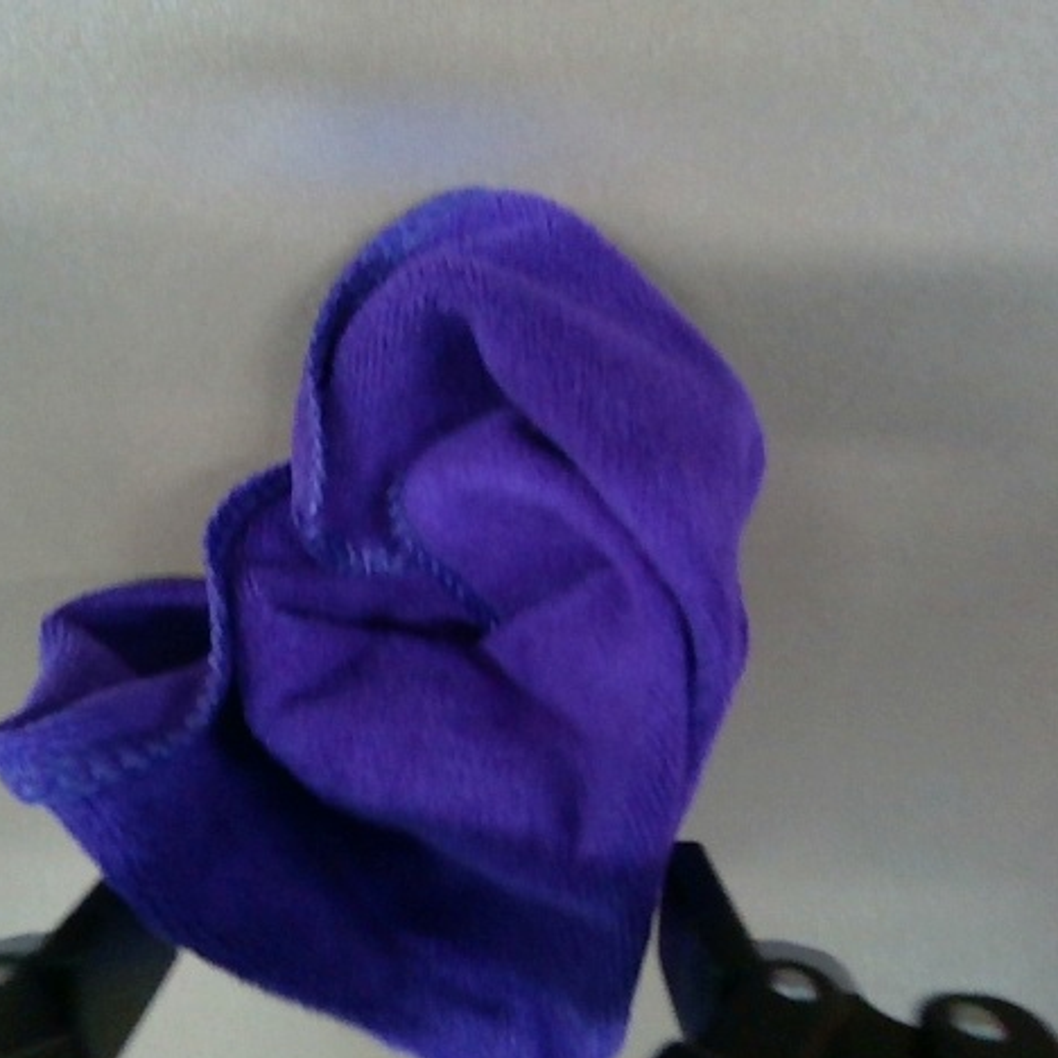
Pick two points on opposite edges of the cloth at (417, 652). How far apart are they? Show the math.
Actual size: about 12.6 cm
Endpoints: (259, 984), (611, 250)
Size in pixels = sqrt((611 - 259)^2 + (984 - 250)^2) = 814 px
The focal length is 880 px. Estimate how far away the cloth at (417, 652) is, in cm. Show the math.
Depth = focal length * actual size / size in pixels = 880 * 12.6 / 814 = 13.6 cm
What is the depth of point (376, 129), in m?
0.14
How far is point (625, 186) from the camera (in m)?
0.14
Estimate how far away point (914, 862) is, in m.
0.20
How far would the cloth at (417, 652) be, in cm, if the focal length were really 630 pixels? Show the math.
Depth = focal length * actual size / size in pixels = 630 * 12.6 / 814 = 9.8 cm
